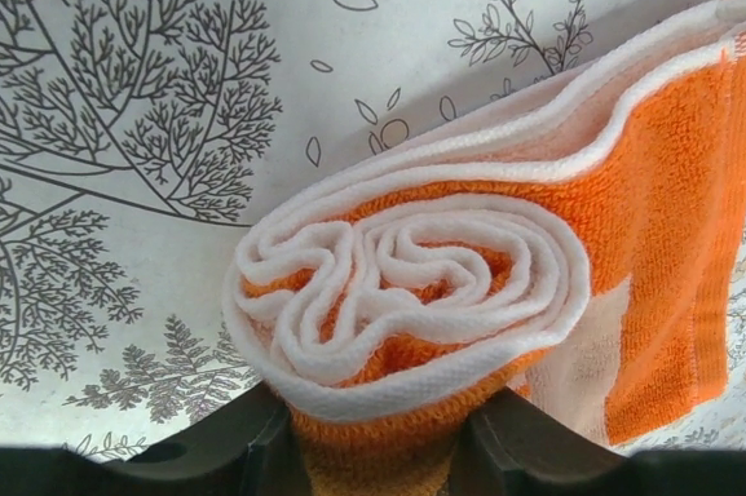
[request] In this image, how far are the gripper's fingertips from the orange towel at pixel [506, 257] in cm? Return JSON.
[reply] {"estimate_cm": 4.9}
